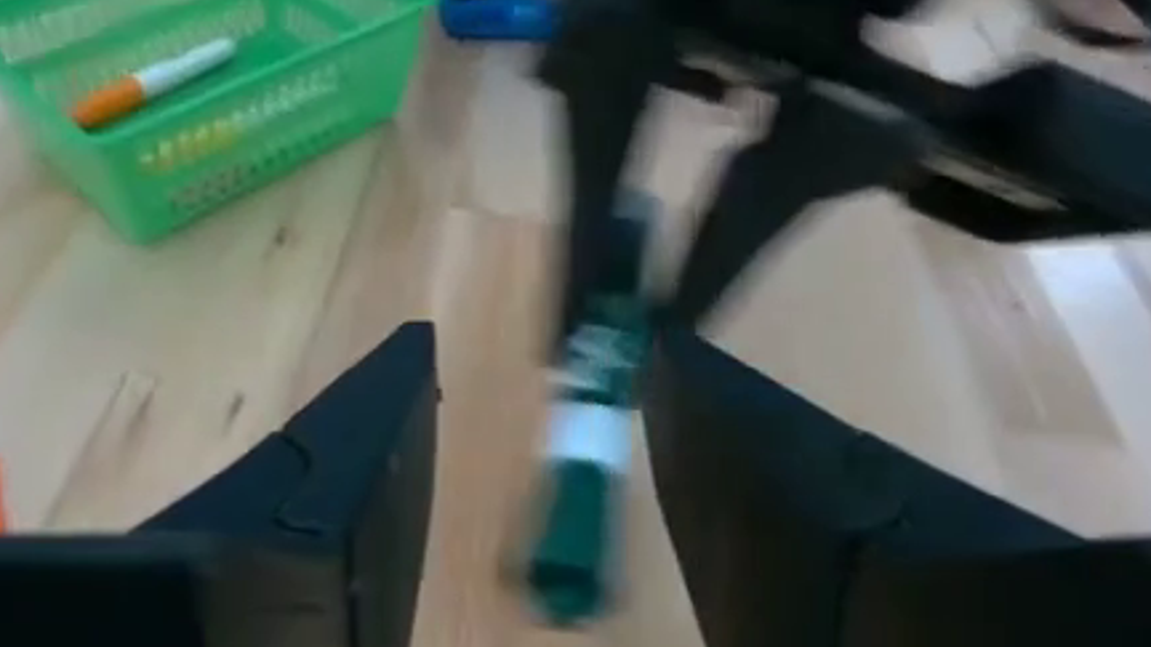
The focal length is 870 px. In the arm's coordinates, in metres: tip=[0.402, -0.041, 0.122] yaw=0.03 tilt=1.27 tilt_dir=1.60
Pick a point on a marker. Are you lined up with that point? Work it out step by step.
Marker: at (582, 445)
Where the gripper would land if it went straight down: (523, 588)
Gap right in the image ≈ 0.013 m
Gap up in the image ≈ 0.028 m
Image right, in the arm's axes = (cos(yaw), sin(yaw)) = (cos(0.03), sin(0.03)) = (1.000, 0.030)
Image up, in the arm's axes = (-sin(yaw), cos(yaw)) = (-0.030, 1.000)
Move = gap right × image right + gap up × image up = 0.013 × (1.000, 0.030) + 0.028 × (-0.030, 1.000) = (0.012, 0.028) m
New position = tip + move = (0.402, -0.041) + (0.012, 0.028) = (0.414, -0.013) m
Distance to move = √(0.012² + 0.028²) = 0.030 m
Lined up (within 0.02 m)? 0.030 ≥ 0.02, so no
